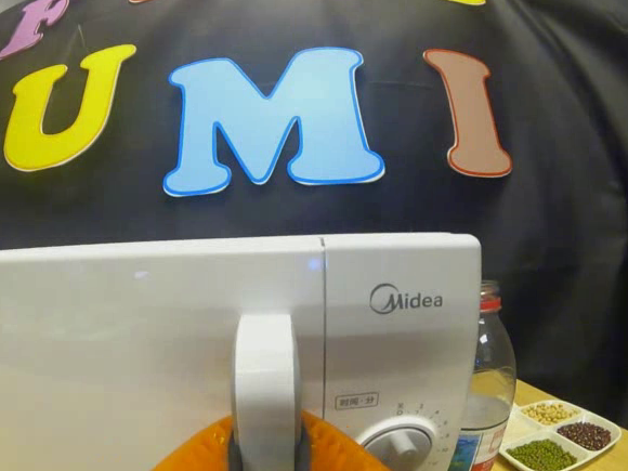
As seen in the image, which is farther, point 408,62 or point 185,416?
point 408,62

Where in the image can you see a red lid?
(492,304)

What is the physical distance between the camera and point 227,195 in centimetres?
51.7

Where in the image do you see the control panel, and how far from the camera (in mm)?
[401,339], 136 mm

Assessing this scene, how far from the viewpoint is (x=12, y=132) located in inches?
19.84

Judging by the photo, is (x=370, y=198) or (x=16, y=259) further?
(x=370, y=198)

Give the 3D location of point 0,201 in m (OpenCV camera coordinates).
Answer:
(-0.591, -0.101, 0.484)

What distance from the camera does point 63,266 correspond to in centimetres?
12.0

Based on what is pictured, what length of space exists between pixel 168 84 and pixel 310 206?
359 millimetres

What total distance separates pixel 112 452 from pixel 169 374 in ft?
0.197

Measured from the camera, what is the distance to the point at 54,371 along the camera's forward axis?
11.4 cm

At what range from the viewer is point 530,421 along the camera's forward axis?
299 mm

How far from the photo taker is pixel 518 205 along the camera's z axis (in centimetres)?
56.1

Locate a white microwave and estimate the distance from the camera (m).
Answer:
(87, 361), 0.118 m

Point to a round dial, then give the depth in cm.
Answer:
(398, 441), 12.5 cm

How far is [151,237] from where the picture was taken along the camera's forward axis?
0.509 meters

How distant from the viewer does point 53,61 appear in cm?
54.4

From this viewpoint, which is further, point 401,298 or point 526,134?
point 526,134

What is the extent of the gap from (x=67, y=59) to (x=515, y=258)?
1.004 m

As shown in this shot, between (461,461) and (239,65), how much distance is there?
2.183 feet

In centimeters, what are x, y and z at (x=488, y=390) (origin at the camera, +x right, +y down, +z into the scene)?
(10.8, 10.0, 17.4)
